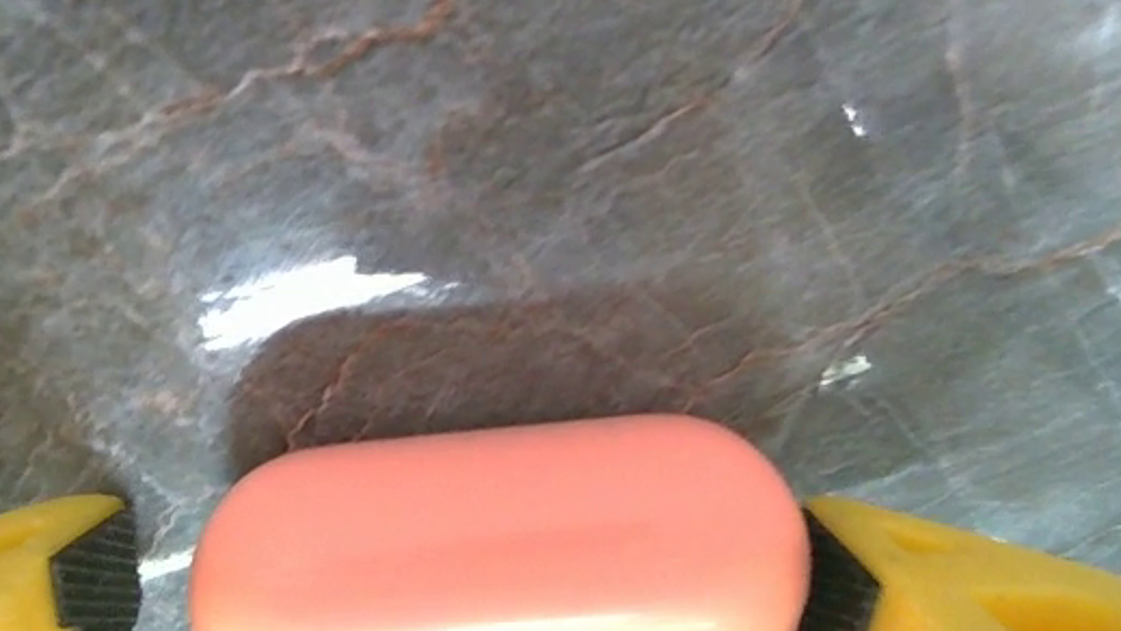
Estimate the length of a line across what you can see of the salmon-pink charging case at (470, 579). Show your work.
Real span ≈ 5.7 cm
Edges: (193, 579), (806, 579)
Apparent span = 806 - 193 = 613 px
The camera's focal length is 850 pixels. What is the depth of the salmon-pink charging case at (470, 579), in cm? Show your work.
Distance from the camera = focal length * real span / apparent span = 850 * 5.7 / 613 = 7.9 cm
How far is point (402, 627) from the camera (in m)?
0.073
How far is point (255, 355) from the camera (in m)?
0.081
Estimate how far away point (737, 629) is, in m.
0.075
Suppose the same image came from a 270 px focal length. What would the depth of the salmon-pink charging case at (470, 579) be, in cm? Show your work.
Distance from the camera = focal length * real span / apparent span = 270 * 5.7 / 613 = 2.5 cm
